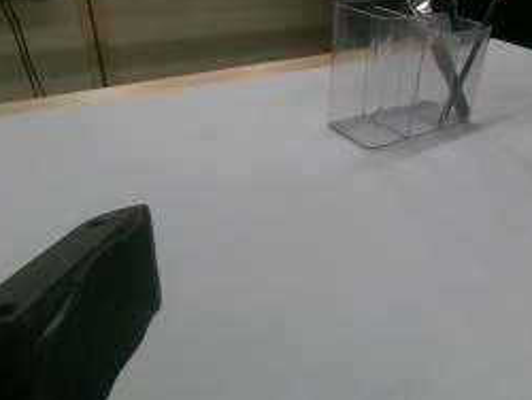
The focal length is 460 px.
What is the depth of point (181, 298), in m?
0.217
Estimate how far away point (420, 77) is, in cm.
35.4
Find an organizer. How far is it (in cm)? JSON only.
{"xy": [407, 62], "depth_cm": 33.9}
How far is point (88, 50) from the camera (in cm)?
133.3
